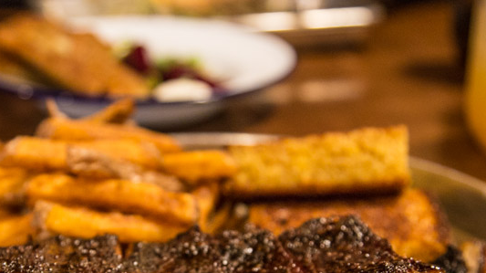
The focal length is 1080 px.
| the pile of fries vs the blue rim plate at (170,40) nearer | The pile of fries. |
